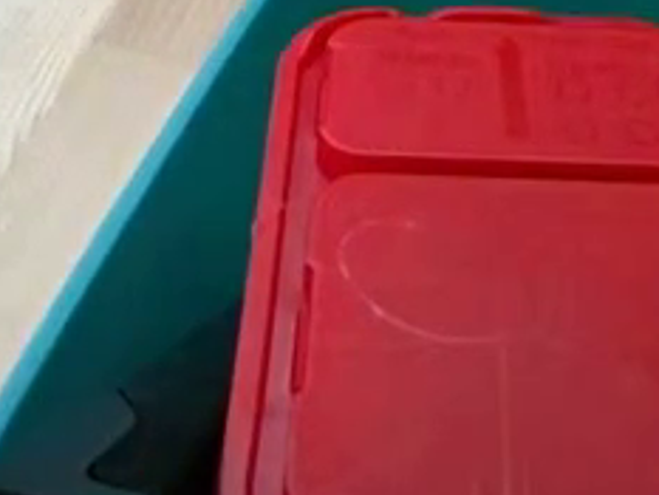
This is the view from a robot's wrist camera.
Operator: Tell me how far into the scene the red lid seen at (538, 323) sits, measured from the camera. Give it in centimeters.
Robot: Somewhere near 7.3 centimeters.
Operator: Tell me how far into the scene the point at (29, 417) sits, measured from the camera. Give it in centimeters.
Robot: Somewhere near 10.4 centimeters.
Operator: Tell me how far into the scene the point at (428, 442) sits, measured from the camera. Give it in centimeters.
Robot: Somewhere near 6.8 centimeters.
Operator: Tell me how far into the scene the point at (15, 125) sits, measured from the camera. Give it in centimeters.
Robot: Somewhere near 22.6 centimeters.
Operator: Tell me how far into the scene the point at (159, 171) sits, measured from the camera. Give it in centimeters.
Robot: Somewhere near 11.5 centimeters.
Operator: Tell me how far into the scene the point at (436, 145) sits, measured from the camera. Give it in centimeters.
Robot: Somewhere near 8.4 centimeters.
